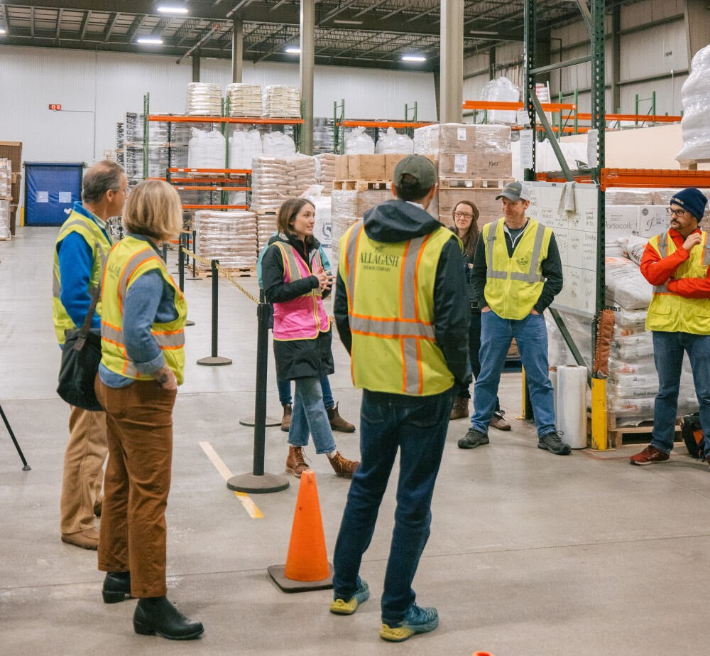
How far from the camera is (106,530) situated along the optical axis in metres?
3.84

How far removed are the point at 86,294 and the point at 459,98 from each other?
10.9 meters

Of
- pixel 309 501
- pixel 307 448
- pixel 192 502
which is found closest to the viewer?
pixel 309 501

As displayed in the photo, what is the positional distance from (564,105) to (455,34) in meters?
4.30

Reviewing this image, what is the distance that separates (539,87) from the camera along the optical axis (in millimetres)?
9445

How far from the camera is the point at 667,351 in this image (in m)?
6.01

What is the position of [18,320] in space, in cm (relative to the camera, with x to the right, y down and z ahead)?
(-471, -10, 1286)

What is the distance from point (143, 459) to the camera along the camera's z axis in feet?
11.5

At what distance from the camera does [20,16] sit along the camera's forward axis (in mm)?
33250

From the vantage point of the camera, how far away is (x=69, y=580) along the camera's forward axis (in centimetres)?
420

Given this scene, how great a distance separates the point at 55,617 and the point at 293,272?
97.9 inches

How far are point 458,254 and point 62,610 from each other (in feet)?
7.30

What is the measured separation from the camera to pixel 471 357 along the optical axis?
7.56 m

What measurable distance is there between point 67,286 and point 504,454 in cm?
355

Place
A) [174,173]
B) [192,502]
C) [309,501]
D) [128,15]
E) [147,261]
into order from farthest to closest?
[128,15] → [174,173] → [192,502] → [309,501] → [147,261]

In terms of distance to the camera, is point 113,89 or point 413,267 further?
point 113,89

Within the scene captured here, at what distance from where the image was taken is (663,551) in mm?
4664

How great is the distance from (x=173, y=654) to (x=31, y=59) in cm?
3715

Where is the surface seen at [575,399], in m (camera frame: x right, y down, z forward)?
(1.61, 0.52, 6.68)

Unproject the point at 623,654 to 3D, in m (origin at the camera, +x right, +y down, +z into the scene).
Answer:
(1.03, 1.25, 3.52)

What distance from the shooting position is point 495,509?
209 inches

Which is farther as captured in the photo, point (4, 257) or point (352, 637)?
point (4, 257)

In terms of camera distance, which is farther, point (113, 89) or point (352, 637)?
point (113, 89)
